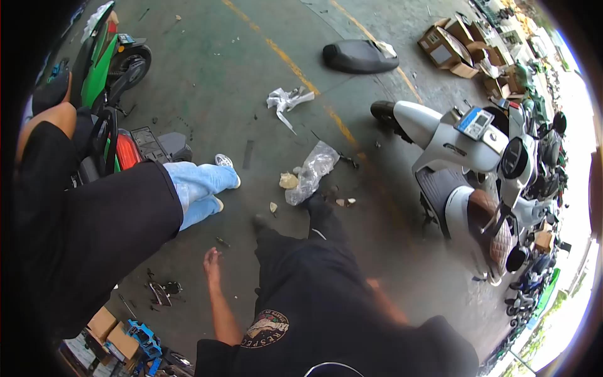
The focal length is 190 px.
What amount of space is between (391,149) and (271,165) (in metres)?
0.922

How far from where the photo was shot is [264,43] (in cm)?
114.6

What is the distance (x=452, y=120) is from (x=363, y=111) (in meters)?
0.724

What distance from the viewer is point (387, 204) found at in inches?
58.54

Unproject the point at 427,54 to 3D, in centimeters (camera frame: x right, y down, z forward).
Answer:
(123.1, -147.5, 131.8)

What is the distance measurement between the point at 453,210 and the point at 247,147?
1.503 m

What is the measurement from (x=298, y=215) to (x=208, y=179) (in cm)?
69.3

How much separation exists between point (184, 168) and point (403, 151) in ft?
4.702

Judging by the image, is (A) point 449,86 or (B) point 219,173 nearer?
(B) point 219,173

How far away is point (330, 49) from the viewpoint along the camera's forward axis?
3.783 ft

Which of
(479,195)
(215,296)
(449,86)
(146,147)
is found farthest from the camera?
(449,86)

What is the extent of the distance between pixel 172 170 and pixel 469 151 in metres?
1.171

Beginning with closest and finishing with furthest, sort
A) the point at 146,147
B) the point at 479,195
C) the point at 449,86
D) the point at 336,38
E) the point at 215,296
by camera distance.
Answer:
the point at 215,296
the point at 146,147
the point at 479,195
the point at 336,38
the point at 449,86

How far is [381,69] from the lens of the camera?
1254mm

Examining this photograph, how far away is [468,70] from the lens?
1.151m

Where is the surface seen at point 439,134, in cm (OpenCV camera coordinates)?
(65.6, -31.1, 77.7)

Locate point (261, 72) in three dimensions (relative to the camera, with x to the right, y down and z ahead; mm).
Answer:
(-351, -904, 1176)

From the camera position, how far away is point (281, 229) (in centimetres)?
121.9

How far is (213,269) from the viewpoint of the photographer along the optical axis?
0.530 meters

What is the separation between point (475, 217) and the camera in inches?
33.36

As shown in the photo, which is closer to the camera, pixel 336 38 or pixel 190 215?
pixel 190 215

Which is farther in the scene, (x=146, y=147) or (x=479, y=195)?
(x=479, y=195)

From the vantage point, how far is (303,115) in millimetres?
1290
